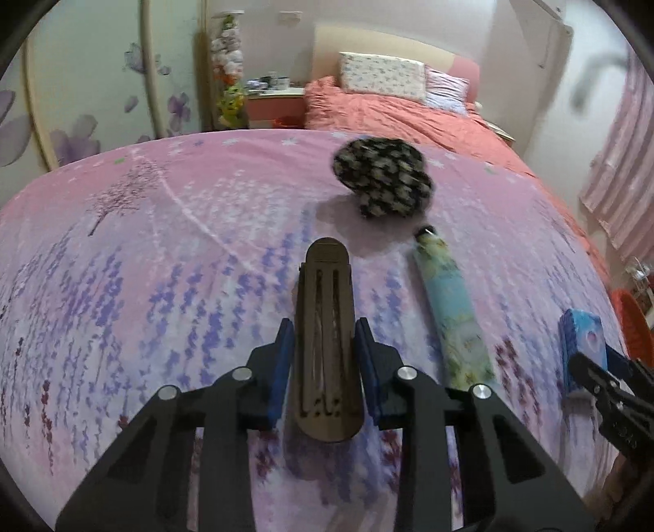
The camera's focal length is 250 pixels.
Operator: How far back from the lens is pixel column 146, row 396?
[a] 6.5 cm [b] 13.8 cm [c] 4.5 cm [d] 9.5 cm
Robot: [d]
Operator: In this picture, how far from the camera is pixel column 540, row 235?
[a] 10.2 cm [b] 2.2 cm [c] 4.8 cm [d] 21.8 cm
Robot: [d]
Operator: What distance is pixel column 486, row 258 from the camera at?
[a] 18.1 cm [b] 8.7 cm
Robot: [a]
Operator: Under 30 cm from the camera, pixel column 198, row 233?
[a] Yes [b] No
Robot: [a]
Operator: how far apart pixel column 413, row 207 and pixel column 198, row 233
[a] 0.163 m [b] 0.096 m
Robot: [a]
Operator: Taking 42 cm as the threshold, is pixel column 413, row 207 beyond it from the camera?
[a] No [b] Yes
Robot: [a]
